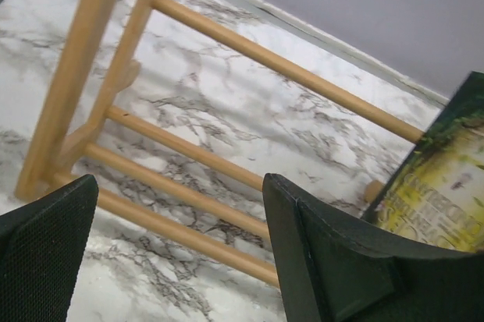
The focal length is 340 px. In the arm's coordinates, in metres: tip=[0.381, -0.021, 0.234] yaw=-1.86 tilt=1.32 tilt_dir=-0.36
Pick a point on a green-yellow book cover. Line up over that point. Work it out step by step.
Green-yellow book cover: pixel (449, 203)
Going straight down, the gripper lands at: (127, 246)
Error right in the image ≈ 0.242 m
Error up in the image ≈ 0.022 m
Image right, in the arm's axes = (cos(yaw), sin(yaw)) = (cos(-1.86), sin(-1.86)) = (-0.285, -0.958)
Image up, in the arm's axes = (-sin(yaw), cos(yaw)) = (0.958, -0.285)
Move = error right · image right + error up · image up = 0.242 · (-0.285, -0.958) + 0.022 · (0.958, -0.285) = (-0.048, -0.238) m
Goal = tip + move = (0.381, -0.021) + (-0.048, -0.238) = (0.333, -0.259) m
Distance to move = √((-0.048)² + (-0.238)²) = 0.243 m
Lined up already (within 0.02 m)? 0.243 ≥ 0.02, so no
